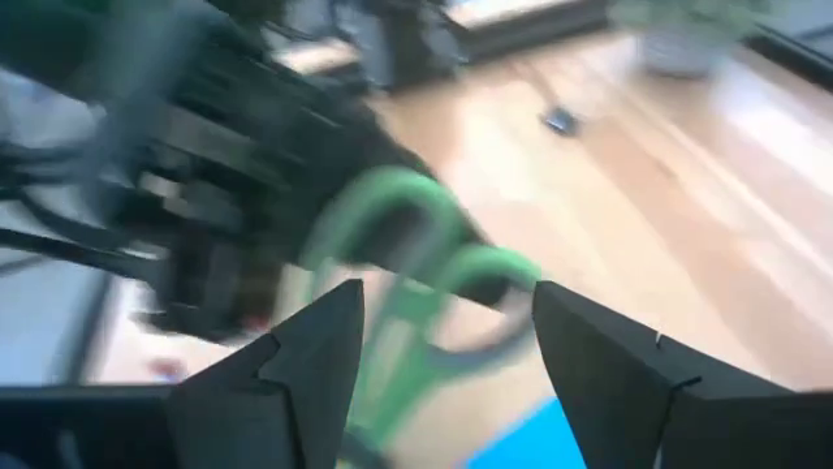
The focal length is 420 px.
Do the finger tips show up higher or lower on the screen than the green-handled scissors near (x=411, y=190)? In the image, the finger tips appear lower than the green-handled scissors near (x=411, y=190).
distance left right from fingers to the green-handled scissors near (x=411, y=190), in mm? Roughly 13 millimeters to the left.
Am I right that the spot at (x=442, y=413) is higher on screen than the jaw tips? No.
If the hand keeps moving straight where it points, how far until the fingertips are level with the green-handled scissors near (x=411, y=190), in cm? It's 3.7 centimeters.
